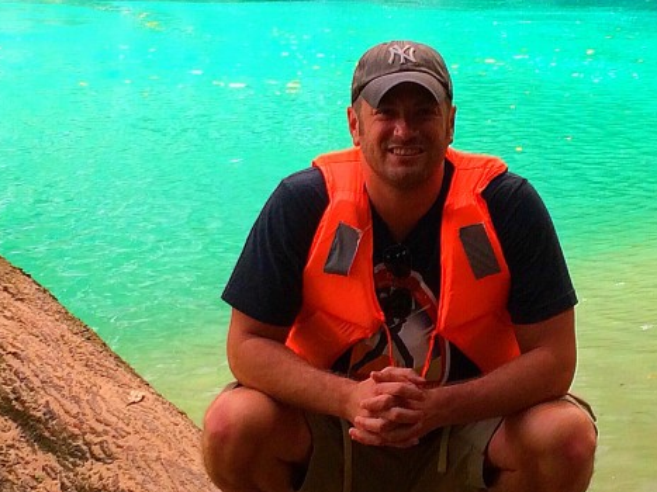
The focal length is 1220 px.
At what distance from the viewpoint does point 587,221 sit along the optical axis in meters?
7.21

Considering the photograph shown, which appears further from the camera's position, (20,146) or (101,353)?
(20,146)

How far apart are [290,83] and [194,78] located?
1.16 meters

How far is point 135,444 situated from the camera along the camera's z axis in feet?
7.29

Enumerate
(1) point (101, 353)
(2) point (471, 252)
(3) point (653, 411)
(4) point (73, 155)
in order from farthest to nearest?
1. (4) point (73, 155)
2. (3) point (653, 411)
3. (1) point (101, 353)
4. (2) point (471, 252)

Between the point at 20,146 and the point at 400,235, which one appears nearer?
the point at 400,235

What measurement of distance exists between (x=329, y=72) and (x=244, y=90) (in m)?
1.50

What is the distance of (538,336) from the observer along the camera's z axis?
1968mm

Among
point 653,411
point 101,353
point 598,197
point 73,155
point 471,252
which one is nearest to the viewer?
point 471,252

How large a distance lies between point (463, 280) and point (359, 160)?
25 centimetres

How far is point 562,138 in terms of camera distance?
9753 millimetres

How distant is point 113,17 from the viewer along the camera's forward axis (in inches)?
745

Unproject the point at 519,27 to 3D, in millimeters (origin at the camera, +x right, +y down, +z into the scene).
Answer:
(2792, -3189, 17622)

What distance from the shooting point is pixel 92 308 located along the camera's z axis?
5.78 metres

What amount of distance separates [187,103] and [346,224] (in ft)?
31.9

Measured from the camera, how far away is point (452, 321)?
6.44 feet

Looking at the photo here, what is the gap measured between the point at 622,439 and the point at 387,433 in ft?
8.57

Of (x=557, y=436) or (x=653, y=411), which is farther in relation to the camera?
(x=653, y=411)

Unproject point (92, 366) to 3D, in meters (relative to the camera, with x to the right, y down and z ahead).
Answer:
(-0.46, 0.23, 2.40)

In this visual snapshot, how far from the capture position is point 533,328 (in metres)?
1.97

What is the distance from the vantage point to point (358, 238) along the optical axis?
193 centimetres

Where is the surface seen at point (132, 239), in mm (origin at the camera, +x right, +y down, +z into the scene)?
(-1103, -38, 6907)

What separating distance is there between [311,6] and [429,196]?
19.3 m
